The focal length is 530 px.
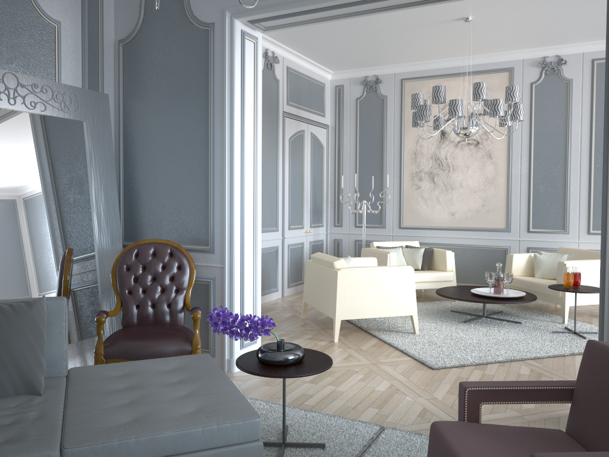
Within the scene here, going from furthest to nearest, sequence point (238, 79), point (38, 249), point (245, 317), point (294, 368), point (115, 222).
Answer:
point (115, 222), point (238, 79), point (38, 249), point (245, 317), point (294, 368)

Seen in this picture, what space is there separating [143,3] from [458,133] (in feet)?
9.34

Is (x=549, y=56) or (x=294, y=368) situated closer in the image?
(x=294, y=368)

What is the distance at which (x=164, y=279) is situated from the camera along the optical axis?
127 inches

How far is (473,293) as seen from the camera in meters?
4.86

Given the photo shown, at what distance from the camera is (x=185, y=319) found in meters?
3.46

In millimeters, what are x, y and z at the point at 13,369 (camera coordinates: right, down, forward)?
(-1031, 531, 1868)

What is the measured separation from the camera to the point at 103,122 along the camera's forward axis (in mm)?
3521

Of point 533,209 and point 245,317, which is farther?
point 533,209

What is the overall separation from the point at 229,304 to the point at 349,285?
112 centimetres

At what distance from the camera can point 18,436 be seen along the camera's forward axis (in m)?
1.57

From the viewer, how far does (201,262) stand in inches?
133

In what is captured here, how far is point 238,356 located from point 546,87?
14.8 feet

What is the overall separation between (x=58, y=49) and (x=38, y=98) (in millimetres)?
384

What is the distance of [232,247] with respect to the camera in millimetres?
3285

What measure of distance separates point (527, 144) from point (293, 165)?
261 cm

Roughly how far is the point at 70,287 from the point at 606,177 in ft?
9.73

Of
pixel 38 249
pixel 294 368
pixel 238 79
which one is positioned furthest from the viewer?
pixel 238 79

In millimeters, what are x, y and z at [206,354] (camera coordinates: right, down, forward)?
(-447, 619, 2407)

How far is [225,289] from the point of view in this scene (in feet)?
10.8

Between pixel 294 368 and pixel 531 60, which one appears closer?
pixel 294 368

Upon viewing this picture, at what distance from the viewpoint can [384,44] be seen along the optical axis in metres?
5.60

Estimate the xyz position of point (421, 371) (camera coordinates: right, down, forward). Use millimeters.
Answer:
(740, 964, 3341)
